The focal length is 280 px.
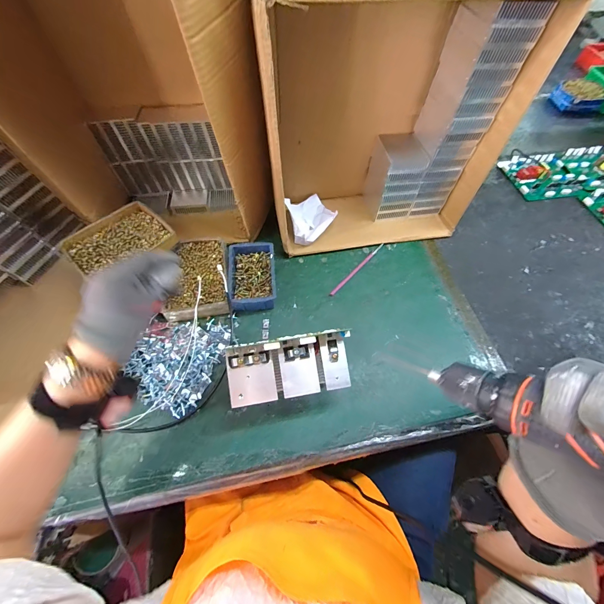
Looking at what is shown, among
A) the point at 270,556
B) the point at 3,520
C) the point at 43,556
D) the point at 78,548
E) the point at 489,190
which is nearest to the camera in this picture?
the point at 270,556

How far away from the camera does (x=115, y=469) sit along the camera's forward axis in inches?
17.76

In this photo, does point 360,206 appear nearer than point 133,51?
No

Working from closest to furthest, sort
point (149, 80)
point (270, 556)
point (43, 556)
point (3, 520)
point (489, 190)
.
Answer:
point (270, 556)
point (3, 520)
point (43, 556)
point (149, 80)
point (489, 190)

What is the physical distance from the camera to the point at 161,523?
2.486ft

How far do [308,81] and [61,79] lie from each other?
436 millimetres

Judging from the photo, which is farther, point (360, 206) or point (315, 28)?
point (360, 206)

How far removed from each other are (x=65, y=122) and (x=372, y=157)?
0.628 m

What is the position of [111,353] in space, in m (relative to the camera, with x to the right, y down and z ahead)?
(-0.210, 0.057, 0.312)

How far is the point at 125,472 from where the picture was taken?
45.0cm

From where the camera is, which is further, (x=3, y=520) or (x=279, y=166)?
(x=279, y=166)

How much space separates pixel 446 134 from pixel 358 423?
1.825ft

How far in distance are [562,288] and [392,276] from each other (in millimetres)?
386

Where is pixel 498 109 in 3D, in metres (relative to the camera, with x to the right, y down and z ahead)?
(0.351, -0.345, 0.506)

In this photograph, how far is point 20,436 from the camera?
0.938 feet

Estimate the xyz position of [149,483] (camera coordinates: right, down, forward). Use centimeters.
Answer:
(-23.9, 28.5, 44.4)

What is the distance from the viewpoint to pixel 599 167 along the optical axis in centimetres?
81.8

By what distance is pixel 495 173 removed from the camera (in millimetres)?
813

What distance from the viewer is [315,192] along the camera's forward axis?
2.286 feet

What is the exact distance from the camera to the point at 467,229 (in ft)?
2.320

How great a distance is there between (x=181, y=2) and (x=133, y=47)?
0.315 m

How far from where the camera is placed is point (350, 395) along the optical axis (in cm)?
51.5

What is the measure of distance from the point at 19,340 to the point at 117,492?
43.8 centimetres
